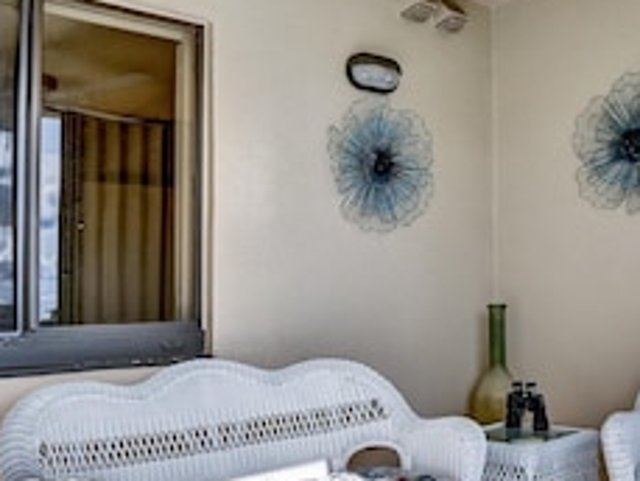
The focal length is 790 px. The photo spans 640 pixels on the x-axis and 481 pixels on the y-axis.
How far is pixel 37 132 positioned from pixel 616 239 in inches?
96.9

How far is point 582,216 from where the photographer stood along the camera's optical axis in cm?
378

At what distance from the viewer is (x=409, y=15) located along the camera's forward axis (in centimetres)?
395

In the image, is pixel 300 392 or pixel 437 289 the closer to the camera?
pixel 300 392

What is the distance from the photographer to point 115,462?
253 cm

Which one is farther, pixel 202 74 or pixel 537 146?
pixel 537 146

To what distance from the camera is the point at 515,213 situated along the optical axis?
162 inches

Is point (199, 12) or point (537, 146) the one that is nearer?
point (199, 12)

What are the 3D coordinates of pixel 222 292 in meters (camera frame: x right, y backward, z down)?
(-0.37, -3.19, 0.22)

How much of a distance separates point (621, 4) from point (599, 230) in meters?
1.02

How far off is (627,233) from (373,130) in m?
1.26

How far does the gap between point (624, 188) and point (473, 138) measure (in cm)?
89

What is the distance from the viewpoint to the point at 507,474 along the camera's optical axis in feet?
9.73

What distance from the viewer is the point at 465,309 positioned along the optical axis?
159 inches

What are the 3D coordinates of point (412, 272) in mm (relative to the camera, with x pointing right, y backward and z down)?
(461, -3825, 169)

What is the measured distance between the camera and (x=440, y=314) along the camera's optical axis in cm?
392

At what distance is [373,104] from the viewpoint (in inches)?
149

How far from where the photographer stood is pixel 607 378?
358 cm

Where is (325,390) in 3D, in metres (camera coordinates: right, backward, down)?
(0.03, -3.02, 0.59)

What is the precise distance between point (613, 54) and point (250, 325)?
6.86 feet

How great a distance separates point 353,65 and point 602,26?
1192 millimetres
